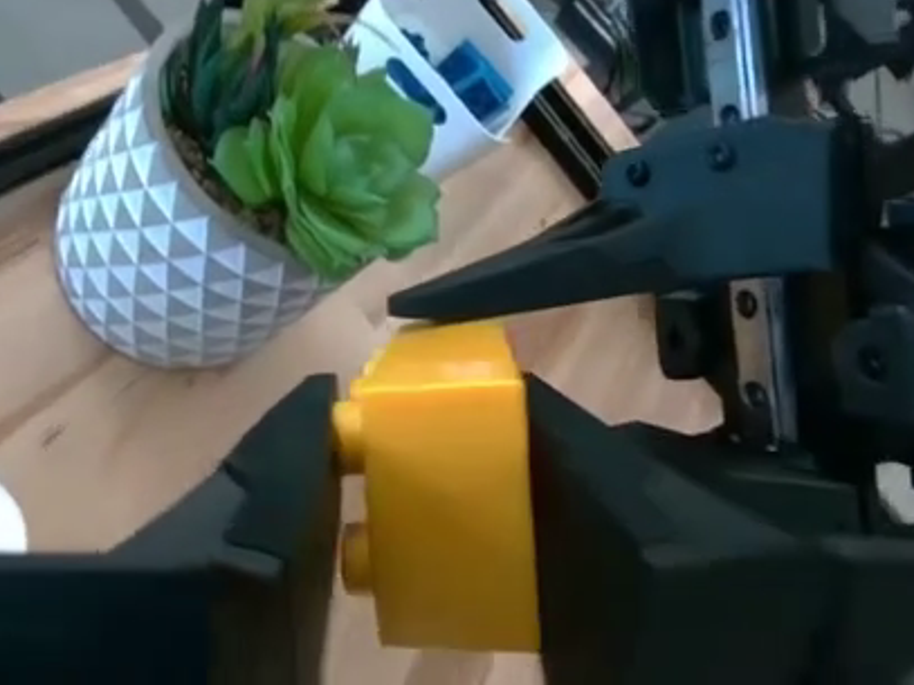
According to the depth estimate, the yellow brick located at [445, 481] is 8.7cm from the camera.
